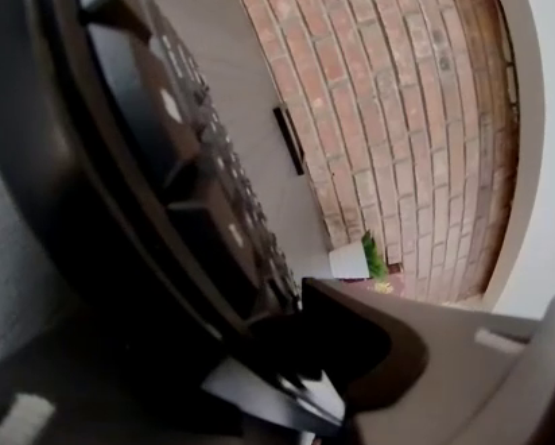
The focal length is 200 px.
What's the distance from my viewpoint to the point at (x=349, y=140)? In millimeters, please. 486mm from the camera.
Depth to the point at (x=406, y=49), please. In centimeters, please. About 32.6cm from the camera.
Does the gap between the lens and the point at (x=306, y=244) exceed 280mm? Yes
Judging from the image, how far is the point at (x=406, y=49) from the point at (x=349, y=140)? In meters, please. ~0.275m
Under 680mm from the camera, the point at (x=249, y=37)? Yes
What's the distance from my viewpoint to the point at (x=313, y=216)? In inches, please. I'd estimate 19.1in.
